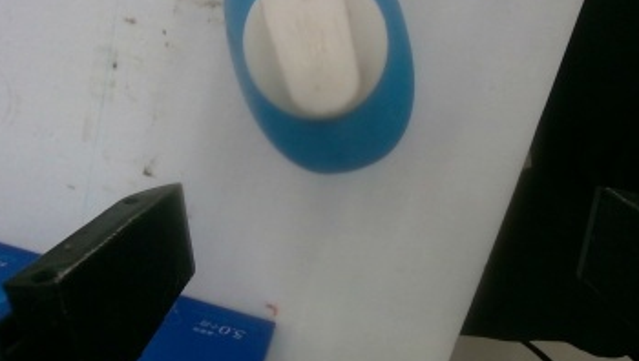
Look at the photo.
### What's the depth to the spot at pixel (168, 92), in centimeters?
roughly 27.9 centimeters

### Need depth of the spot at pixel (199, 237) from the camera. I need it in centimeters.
roughly 29.6 centimeters

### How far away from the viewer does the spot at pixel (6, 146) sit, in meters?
roughly 0.293 meters

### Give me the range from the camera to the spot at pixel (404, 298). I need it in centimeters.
roughly 29.4 centimeters

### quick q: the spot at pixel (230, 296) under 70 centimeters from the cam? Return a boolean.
true

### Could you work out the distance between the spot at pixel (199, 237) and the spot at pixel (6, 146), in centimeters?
roughly 15.0 centimeters

